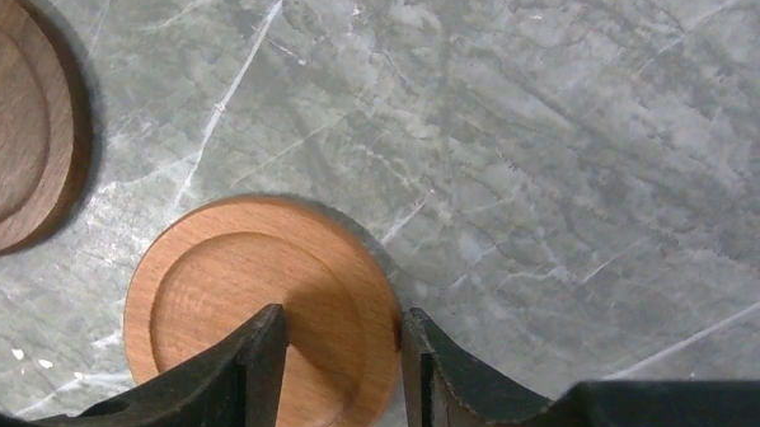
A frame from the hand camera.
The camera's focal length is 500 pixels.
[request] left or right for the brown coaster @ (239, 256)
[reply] left
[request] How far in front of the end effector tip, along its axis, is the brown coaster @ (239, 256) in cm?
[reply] 1.5
